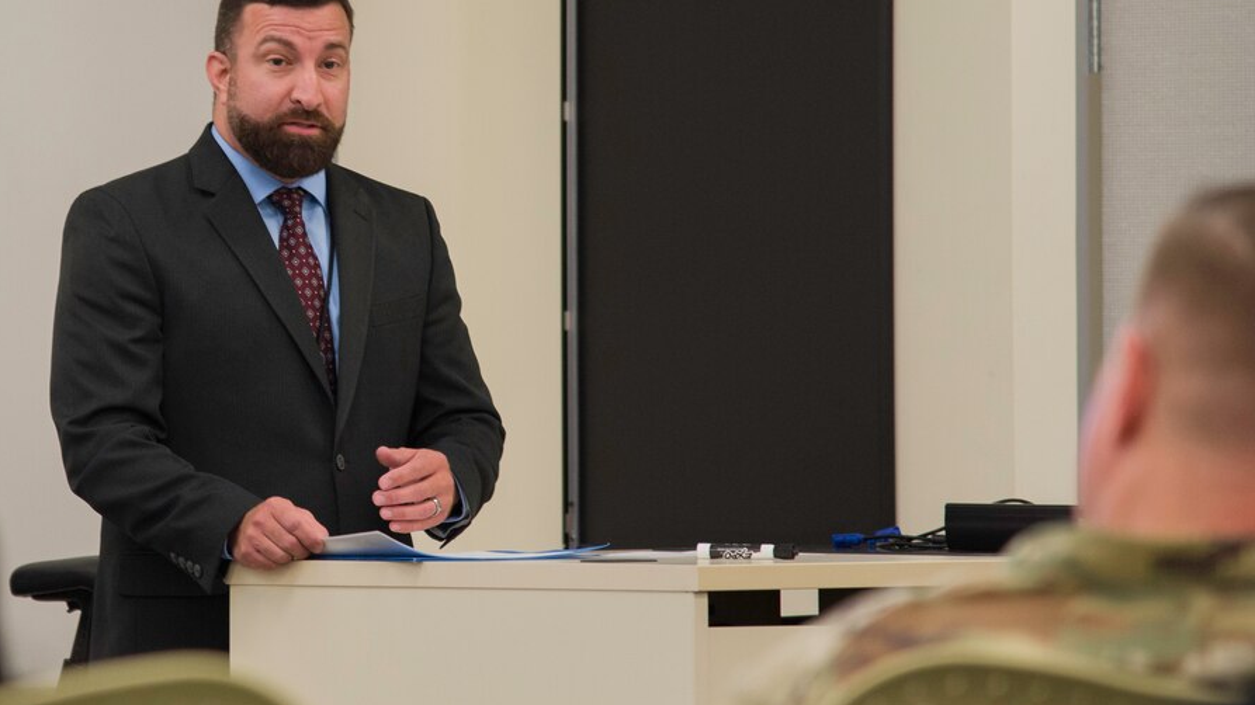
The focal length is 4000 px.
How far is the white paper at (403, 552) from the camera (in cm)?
505.9
